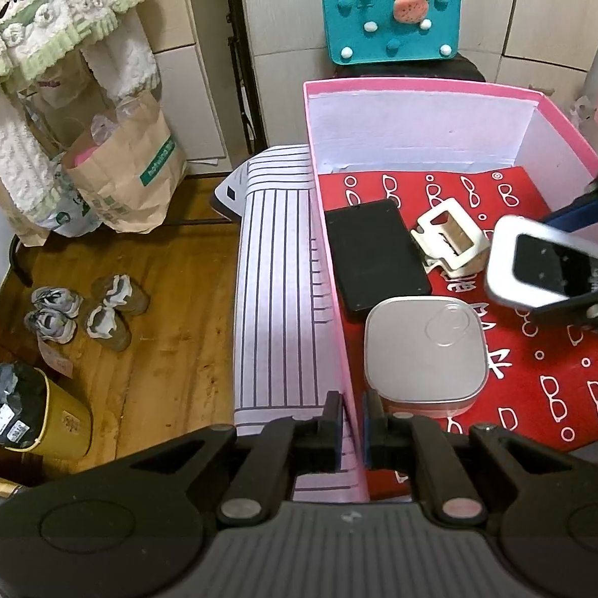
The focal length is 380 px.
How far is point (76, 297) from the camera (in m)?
1.015
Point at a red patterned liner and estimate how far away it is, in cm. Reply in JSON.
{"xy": [572, 384], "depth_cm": 22.1}
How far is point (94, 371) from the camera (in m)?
0.945
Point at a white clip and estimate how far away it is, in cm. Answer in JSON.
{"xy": [450, 237], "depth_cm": 27.1}
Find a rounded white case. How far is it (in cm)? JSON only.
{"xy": [423, 354], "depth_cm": 22.0}
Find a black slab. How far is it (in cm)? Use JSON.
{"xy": [375, 258], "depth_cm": 26.2}
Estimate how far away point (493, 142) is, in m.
0.306
